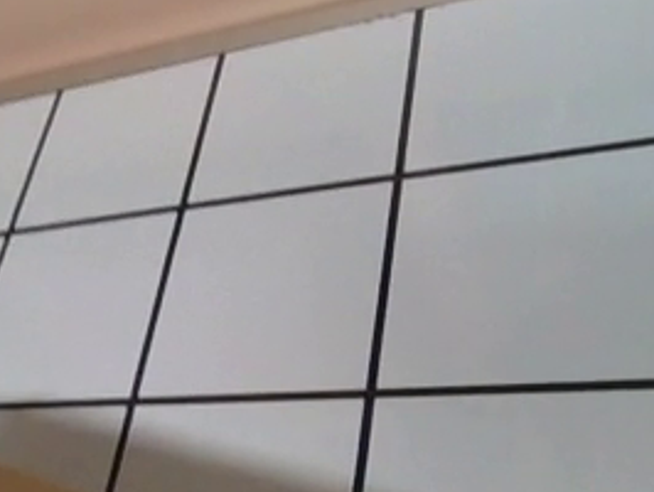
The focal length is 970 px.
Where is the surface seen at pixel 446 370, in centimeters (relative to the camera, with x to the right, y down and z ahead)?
(4.1, 4.4, 34.7)

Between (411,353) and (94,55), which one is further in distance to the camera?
(94,55)

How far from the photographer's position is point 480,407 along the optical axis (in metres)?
0.34

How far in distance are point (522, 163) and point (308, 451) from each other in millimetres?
139

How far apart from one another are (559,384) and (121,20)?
32.6cm

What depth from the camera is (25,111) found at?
53.3cm

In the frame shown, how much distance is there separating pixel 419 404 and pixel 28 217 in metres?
0.24

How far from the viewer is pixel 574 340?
0.34m

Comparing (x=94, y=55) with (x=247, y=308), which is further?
(x=94, y=55)

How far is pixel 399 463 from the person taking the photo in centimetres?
33.1

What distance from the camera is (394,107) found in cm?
43.4

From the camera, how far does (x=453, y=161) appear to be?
1.326ft

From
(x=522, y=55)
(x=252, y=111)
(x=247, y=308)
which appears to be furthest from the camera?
(x=252, y=111)

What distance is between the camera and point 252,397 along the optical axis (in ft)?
1.20

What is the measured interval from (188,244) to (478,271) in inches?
5.11

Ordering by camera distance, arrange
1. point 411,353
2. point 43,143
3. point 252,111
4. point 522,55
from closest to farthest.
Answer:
point 411,353 < point 522,55 < point 252,111 < point 43,143

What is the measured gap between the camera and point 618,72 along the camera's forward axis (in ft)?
1.32

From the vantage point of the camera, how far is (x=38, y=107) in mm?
532

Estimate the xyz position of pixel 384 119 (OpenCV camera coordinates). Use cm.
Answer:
(2.3, -5.3, 43.2)

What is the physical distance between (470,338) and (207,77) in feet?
0.70

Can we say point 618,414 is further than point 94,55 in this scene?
No

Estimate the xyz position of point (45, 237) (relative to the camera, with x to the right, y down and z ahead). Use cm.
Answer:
(-13.7, -0.5, 46.4)

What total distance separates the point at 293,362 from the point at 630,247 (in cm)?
12.3
